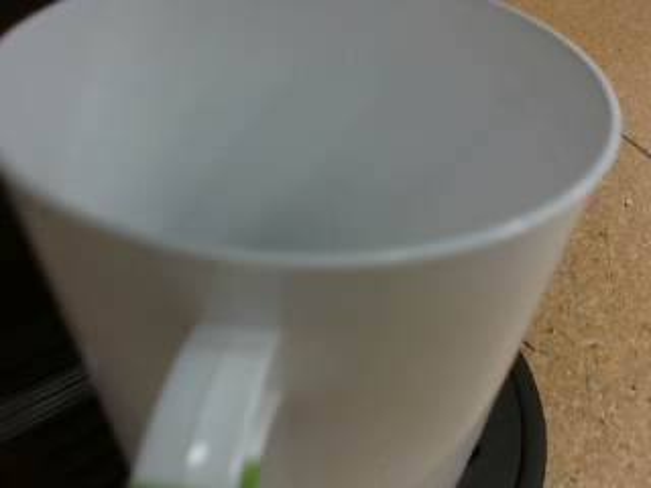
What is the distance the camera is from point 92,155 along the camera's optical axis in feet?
0.308

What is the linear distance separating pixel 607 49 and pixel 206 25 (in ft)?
1.072

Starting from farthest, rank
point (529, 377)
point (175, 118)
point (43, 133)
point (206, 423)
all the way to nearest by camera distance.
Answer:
point (529, 377) > point (175, 118) > point (43, 133) > point (206, 423)

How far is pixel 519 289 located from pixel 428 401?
0.017m

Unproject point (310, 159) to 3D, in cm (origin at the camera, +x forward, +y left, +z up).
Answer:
(12.1, 0.5, 1.6)

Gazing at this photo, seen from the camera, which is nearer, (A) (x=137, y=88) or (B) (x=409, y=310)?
(B) (x=409, y=310)

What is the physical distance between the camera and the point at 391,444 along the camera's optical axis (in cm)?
7.5

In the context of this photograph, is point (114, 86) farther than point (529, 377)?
No

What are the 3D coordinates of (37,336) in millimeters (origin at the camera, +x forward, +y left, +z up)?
(145, 69, -22)

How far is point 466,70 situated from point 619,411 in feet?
0.397

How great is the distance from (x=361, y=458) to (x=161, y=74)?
67 millimetres

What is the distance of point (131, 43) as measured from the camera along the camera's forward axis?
0.095m

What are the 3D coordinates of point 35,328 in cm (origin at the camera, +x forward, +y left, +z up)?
(14.6, 7.0, -2.0)

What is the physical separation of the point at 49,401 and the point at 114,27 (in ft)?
0.269

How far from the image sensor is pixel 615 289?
0.695 ft

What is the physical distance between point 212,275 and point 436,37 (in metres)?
0.067

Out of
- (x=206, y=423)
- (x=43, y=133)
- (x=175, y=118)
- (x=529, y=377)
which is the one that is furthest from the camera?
(x=529, y=377)

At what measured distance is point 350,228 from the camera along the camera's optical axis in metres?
0.127

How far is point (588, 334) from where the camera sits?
0.196m

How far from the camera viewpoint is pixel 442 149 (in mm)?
108

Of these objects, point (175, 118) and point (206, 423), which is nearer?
point (206, 423)

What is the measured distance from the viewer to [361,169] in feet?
0.394

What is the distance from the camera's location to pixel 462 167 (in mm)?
105
